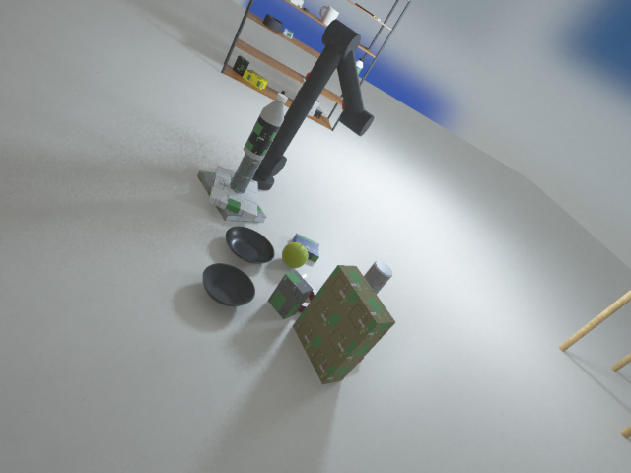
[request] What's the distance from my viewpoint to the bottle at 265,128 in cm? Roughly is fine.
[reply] about 114 cm
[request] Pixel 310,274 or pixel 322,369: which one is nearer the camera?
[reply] pixel 322,369
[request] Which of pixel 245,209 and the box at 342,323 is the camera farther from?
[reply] pixel 245,209
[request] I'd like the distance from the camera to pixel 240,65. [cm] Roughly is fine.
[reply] about 239 cm
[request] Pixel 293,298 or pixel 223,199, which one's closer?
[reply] pixel 293,298
